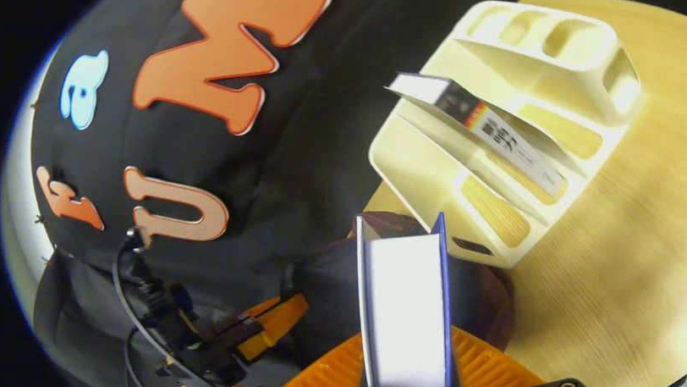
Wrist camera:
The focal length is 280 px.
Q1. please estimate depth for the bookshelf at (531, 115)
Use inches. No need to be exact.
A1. 14

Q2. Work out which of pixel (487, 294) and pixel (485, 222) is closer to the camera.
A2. pixel (487, 294)

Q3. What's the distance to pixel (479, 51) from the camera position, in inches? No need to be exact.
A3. 12

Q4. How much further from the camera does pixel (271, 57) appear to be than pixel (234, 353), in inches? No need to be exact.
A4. 9

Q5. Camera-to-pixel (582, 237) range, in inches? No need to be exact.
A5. 9

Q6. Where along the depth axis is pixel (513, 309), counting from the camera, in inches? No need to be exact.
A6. 10

